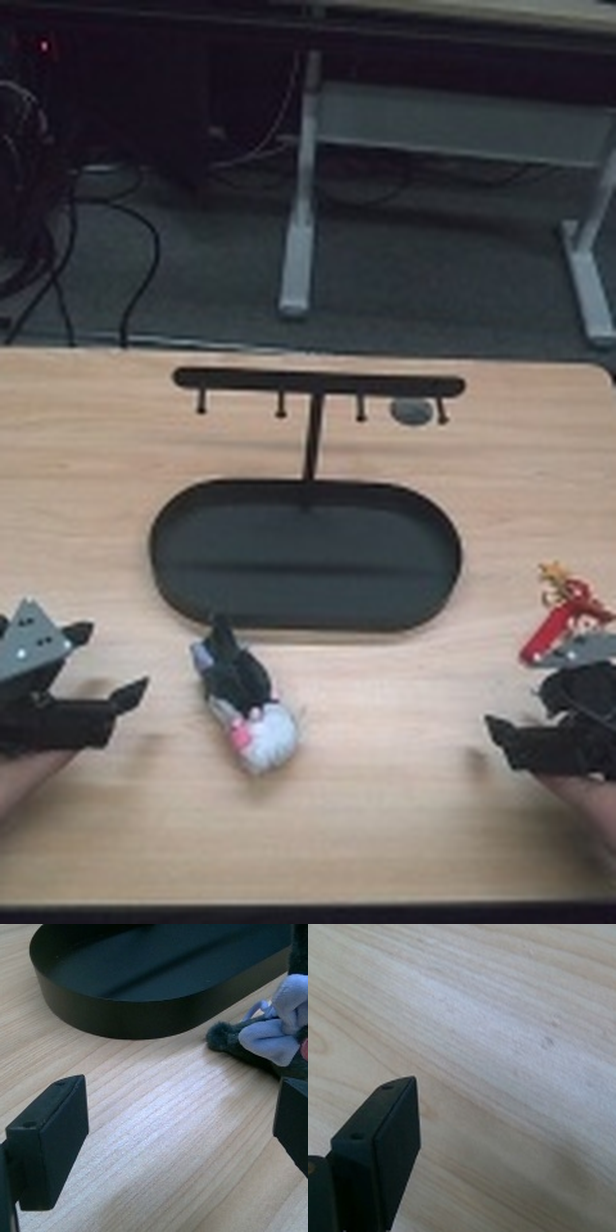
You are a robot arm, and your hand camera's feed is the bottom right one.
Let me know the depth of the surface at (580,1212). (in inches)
4.5
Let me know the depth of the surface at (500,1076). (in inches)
5.2
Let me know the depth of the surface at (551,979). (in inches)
5.6
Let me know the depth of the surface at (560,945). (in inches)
5.8
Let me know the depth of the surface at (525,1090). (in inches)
5.1
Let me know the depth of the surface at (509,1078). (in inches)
5.1
